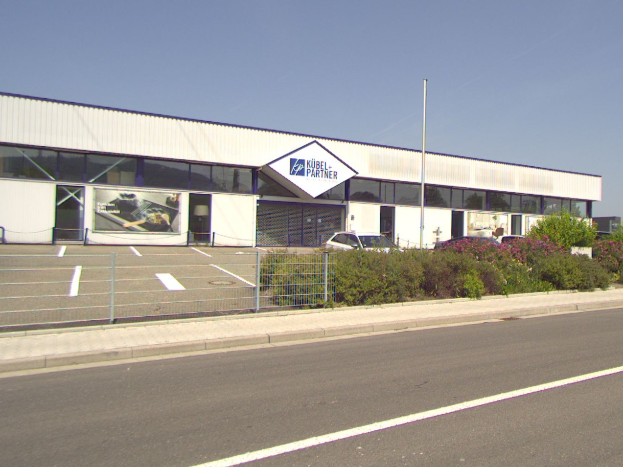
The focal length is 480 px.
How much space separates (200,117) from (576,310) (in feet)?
70.1

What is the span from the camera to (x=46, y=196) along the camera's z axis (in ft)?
79.7

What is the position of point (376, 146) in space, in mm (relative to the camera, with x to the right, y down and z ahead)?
(4247, -5356, 30771)

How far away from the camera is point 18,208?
23.9m

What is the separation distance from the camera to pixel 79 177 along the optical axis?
28929mm

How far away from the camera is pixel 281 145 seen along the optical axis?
2826cm

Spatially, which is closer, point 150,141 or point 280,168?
point 150,141

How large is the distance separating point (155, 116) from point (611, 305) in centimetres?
2232

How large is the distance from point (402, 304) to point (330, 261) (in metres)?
1.80

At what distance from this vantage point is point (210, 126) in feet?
87.6

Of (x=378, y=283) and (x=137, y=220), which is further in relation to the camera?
(x=137, y=220)

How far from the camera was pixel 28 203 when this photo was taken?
24.0 meters

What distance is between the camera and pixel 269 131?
27974 millimetres

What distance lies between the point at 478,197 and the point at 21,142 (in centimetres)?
3448

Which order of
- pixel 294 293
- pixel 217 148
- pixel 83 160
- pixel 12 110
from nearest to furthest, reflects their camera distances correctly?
pixel 294 293 < pixel 12 110 < pixel 217 148 < pixel 83 160

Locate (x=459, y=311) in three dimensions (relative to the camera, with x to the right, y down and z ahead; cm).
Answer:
(313, 159, 987)

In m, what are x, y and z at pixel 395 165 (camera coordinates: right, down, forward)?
(5.56, -4.36, 31.43)

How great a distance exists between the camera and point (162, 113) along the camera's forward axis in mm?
25739

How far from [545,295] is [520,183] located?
26.6 meters

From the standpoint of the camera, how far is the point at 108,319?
27.9 ft

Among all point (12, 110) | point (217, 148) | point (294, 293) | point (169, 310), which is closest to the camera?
point (169, 310)

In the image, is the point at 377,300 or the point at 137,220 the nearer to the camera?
the point at 377,300

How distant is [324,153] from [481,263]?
17208 millimetres
